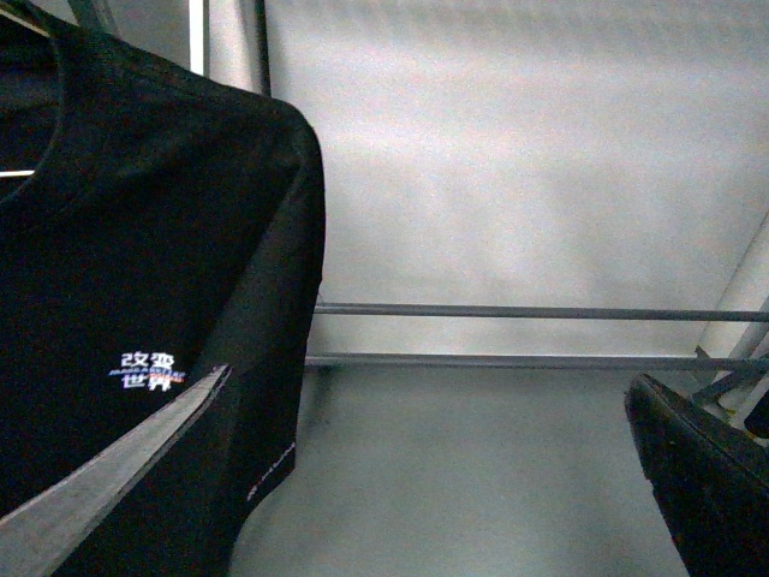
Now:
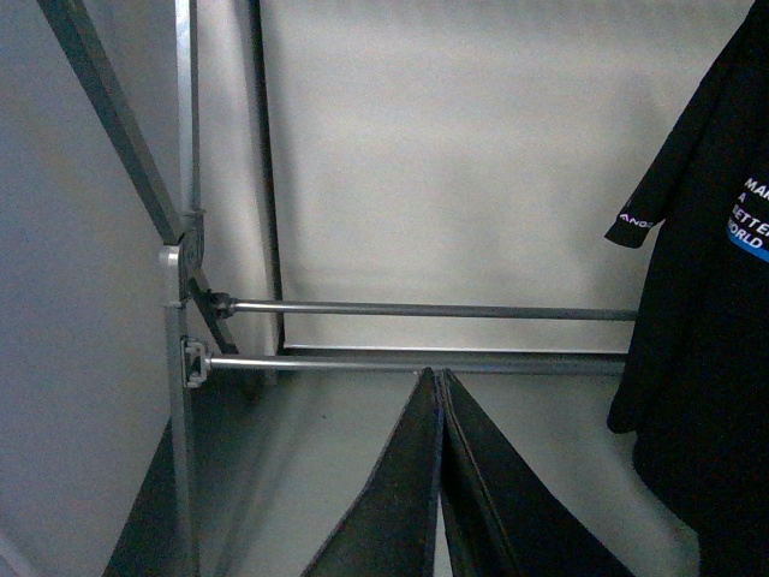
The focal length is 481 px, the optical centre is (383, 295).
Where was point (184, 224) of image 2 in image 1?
hidden
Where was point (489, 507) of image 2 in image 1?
on the gripper
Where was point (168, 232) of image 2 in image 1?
hidden
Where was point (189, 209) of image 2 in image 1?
hidden
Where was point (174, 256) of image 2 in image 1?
hidden
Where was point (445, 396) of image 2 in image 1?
on the gripper
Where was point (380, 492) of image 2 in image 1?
on the gripper
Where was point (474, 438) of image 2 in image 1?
on the gripper
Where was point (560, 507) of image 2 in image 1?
on the gripper
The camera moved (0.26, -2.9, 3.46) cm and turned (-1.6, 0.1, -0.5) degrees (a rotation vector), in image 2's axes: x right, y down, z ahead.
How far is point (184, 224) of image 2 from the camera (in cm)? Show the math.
Same point in image 1: hidden, so can't triangulate
Depth by eye ~ 87.1 cm
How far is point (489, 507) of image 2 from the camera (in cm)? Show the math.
Same point in image 1: it moves with the camera, so can't triangulate
Depth by eye ~ 6.5 cm
